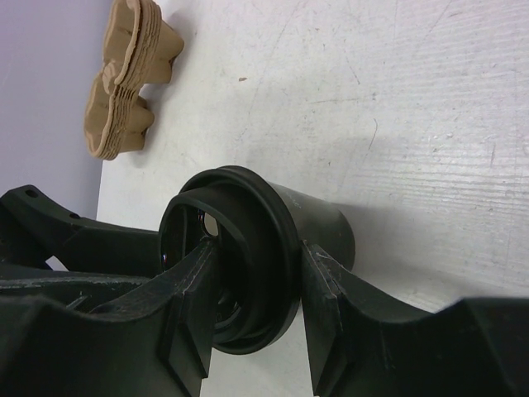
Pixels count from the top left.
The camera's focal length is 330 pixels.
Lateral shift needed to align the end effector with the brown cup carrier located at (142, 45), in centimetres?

left by 13.2

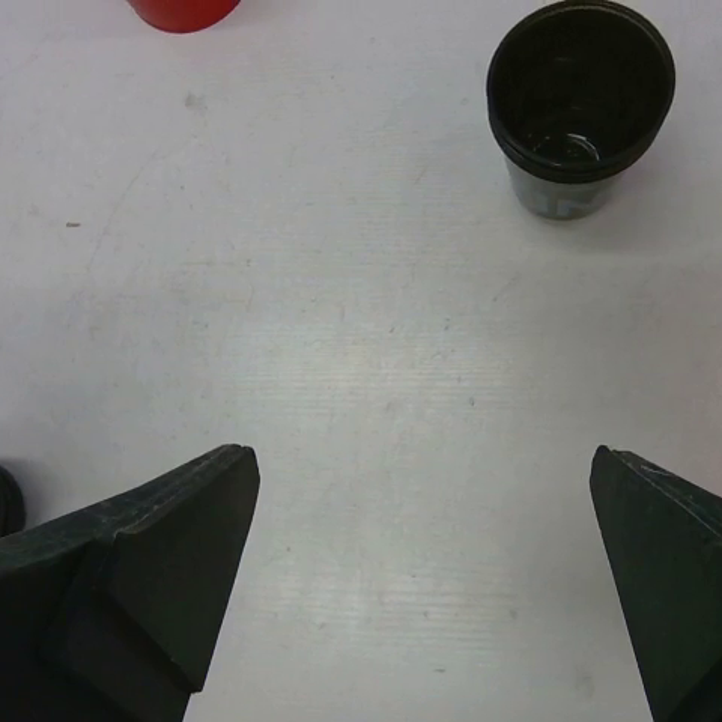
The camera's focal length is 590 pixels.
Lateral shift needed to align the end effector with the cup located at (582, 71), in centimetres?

right by 9.1

